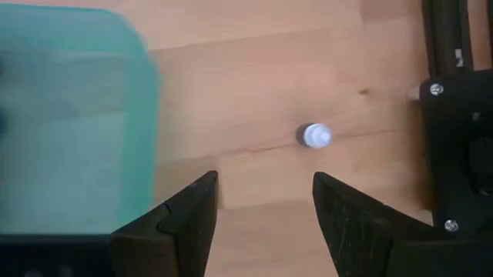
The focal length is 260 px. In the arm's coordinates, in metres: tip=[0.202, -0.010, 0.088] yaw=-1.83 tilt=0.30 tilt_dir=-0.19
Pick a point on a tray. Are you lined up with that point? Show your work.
Tray: pixel (73, 122)
Going straight down, the gripper lands at: (263, 153)
Gap right in the image ~ -0.159 m
Gap up in the image ~ 0.026 m
Image right, in the arm's axes = (cos(yaw), sin(yaw)) = (cos(-1.83), sin(-1.83)) = (-0.256, -0.967)
Image up, in the arm's axes = (-sin(yaw), cos(yaw)) = (0.967, -0.256)
Move = gap right * image right + gap up * image up = -0.159 * (-0.256, -0.967) + 0.026 * (0.967, -0.256) = (0.066, 0.147) m
Goal = tip + move = (0.202, -0.010) + (0.066, 0.147) = (0.268, 0.137) m
Length of the move = sqrt(0.066**2 + 0.147**2) = 0.161 m
Lined up (within 0.02 m)? 0.161 >= 0.02, so no
